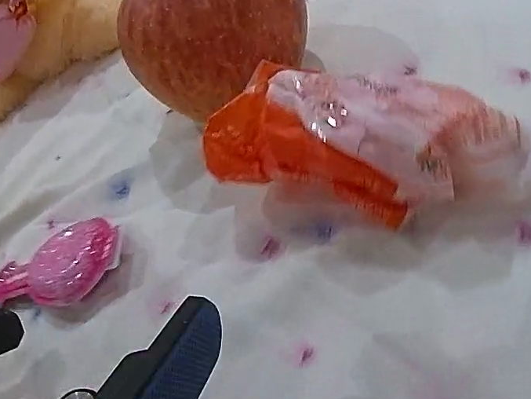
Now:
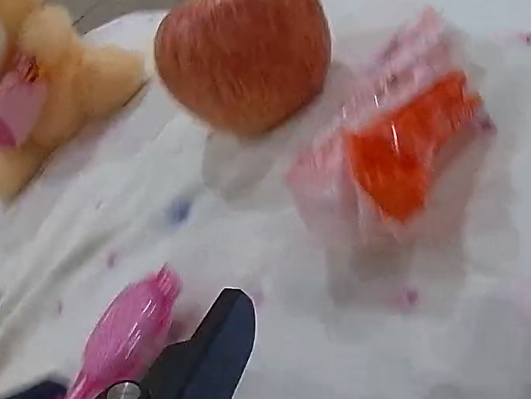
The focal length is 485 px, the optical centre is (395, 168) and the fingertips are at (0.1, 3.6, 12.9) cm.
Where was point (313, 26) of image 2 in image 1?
[282, 20]
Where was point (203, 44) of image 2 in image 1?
[156, 24]
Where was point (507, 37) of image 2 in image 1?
[499, 69]
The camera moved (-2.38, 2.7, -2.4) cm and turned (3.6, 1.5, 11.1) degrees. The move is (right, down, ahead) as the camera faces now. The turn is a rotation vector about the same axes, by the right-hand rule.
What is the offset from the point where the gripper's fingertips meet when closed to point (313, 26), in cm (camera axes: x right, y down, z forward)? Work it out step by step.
Same point in image 1: (282, 20)
Lens distortion: small
Without the rotation = (282, 20) rotated by (-3.6, -1.5, -11.1) degrees = (247, 77)
Parallax in x = 247 - 313 = -66 px
Pixels from centre = 247 - 395 = -148 px
Depth = (focal length * move right - pixels from centre * move ahead) / parallax = (485 * (-2.38) - (-148) * (-2.4)) / (-66) = (-1154.3 - 355.2) / (-66) = -1509.5 / (-66) = 22.9 cm
Right of the camera ≈ -4.0 cm
Down from the camera ≈ -7.0 cm
From the fingertips = (right, down, depth) - fingertips = (-4.0, -7.0, 22.9) - (0.1, 3.6, 12.9) = (-4.1, -10.6, 10.0) cm
Between the fingers? no
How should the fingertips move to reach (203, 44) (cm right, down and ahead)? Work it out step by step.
Same point in image 1: (156, 24)
Lens distortion: too large to triangulate
Depth ≈ 19.3 cm
Right of the camera ≈ -8.3 cm
Down from the camera ≈ -5.4 cm
From the fingertips = (right, down, depth) - fingertips = (-8.3, -5.4, 19.3) - (0.1, 3.6, 12.9) = (-8.4, -9.0, 6.4) cm
Between the fingers? no
